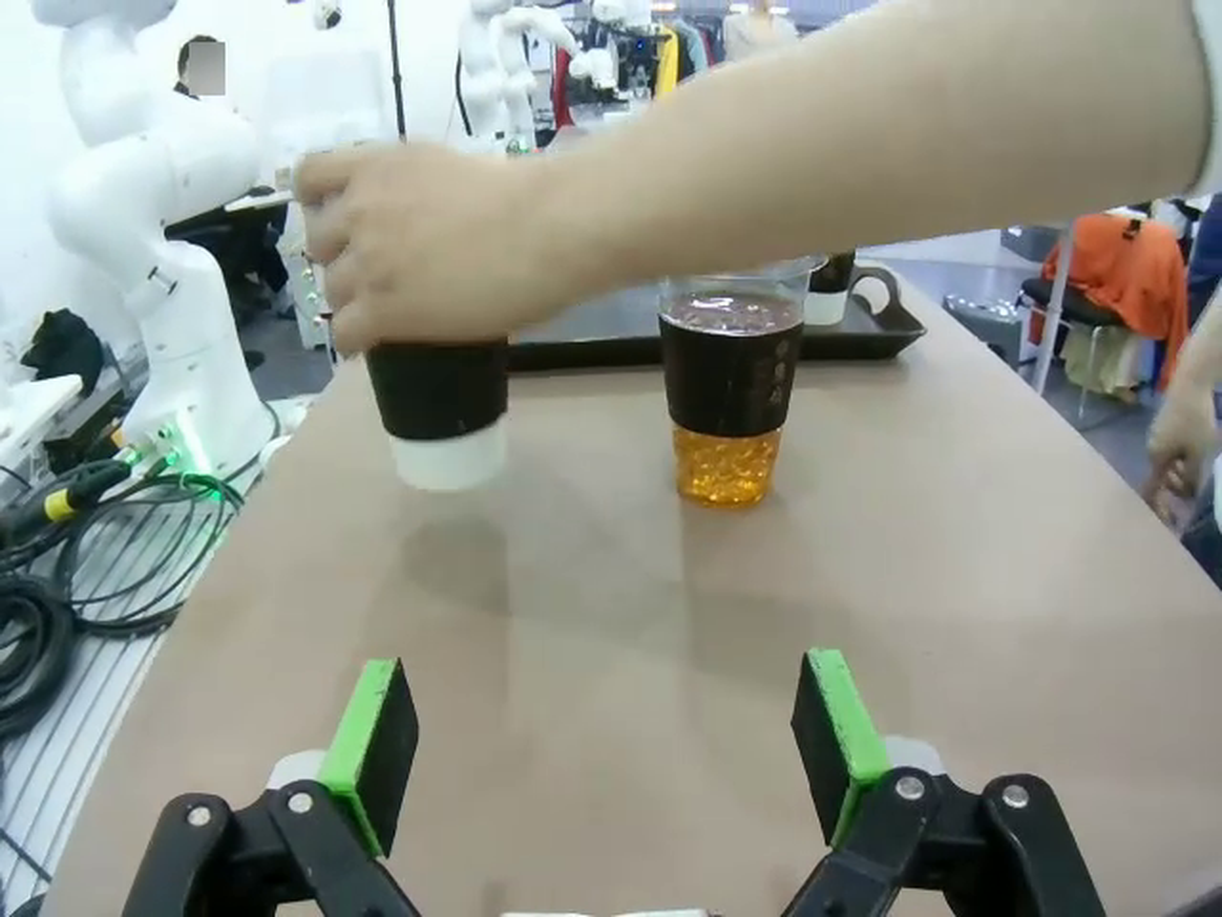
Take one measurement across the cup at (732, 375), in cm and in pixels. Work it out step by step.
Real size ≈ 6.7 cm
Opposite edges: (663, 360), (792, 388)
Size in pixels = √((792 - 663)² + (388 - 360)²) = 132 px
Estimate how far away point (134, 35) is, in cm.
56.3
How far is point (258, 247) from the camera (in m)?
3.152
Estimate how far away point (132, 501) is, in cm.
60.1
